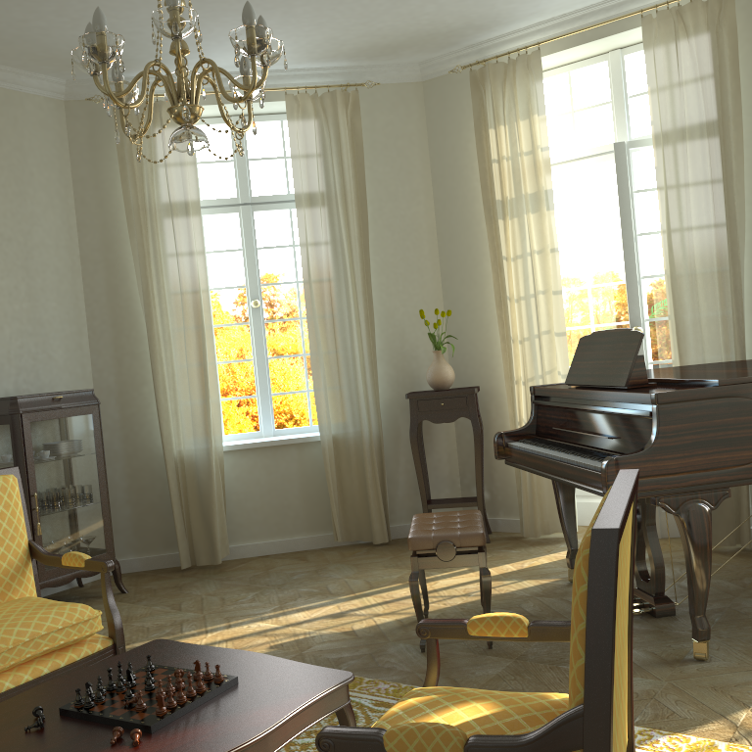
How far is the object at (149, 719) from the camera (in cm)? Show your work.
Opposite edges: (60, 714), (236, 677)
True size ≈ 52.4 cm
Size in the image = √((236 − 60)² + (714 − 677)²) = 180 px
Focal length ≈ 870 px
Distance = focal length × true size ÷ size in the image = 870 × 52.4 ÷ 180 = 253.3 cm
